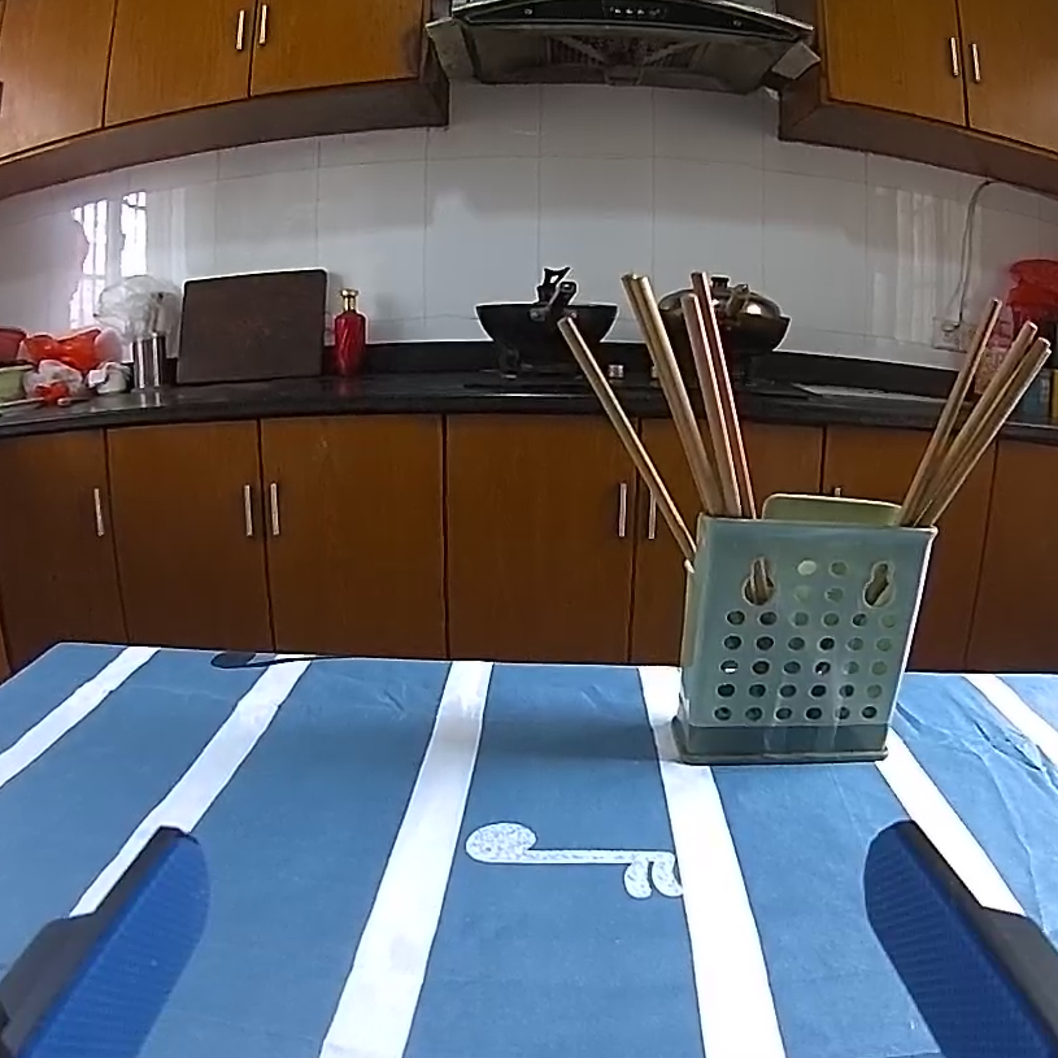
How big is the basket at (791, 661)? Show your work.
Real size ≈ 15.5 cm
Opposite edges: (791, 761), (817, 497)
Size in the image = √((817 − 791)² + (761 − 497)²) = 265 px
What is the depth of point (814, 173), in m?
1.826
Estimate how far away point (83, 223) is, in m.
1.885
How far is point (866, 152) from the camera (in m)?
1.797
